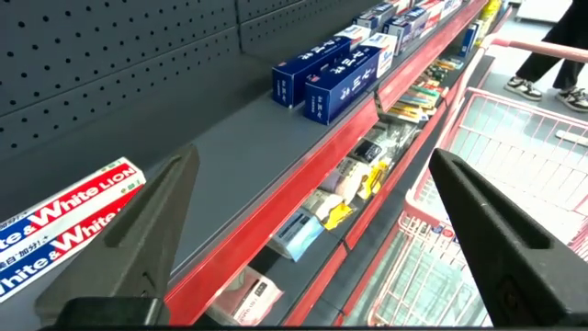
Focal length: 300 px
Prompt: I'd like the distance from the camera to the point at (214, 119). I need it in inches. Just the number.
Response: 17.2

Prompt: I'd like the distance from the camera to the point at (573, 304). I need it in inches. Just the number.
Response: 2.7

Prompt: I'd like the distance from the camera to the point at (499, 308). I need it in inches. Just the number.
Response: 3.5

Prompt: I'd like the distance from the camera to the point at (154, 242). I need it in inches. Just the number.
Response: 3.6

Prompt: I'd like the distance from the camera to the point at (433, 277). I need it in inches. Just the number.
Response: 48.6

